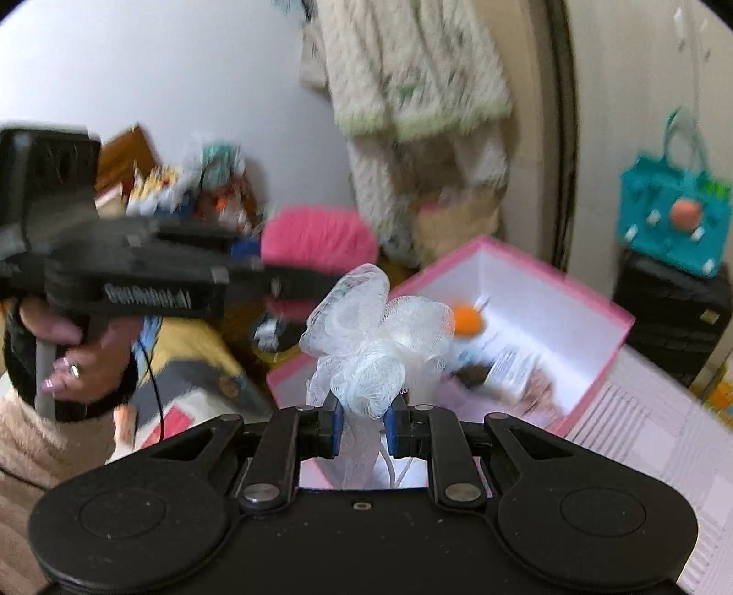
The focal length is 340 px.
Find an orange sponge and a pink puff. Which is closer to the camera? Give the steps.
Orange sponge: pixel (469, 321), depth ≈ 39.3 cm
Pink puff: pixel (316, 238), depth ≈ 17.1 cm
Compare the depths: 17.1 < 39.3
Closer to the camera: pink puff
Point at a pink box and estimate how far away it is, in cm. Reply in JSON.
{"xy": [545, 312], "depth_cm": 33.8}
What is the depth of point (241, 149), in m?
1.199
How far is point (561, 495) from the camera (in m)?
0.051
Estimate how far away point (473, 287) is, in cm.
42.0
